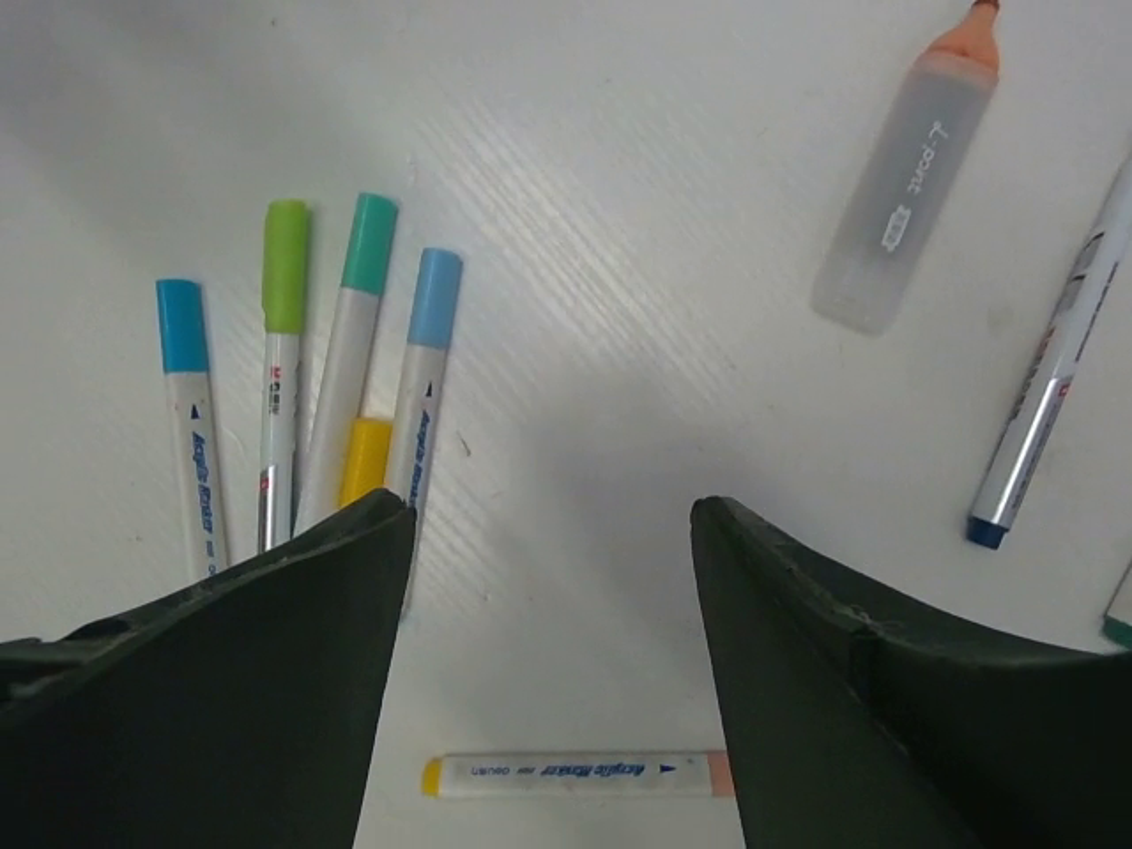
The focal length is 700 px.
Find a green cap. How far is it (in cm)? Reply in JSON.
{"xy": [289, 220], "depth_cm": 21.6}
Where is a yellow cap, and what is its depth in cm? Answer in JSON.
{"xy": [367, 455], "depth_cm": 22.0}
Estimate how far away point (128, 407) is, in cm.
23.1
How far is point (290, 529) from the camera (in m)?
0.23
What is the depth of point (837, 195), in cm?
21.1
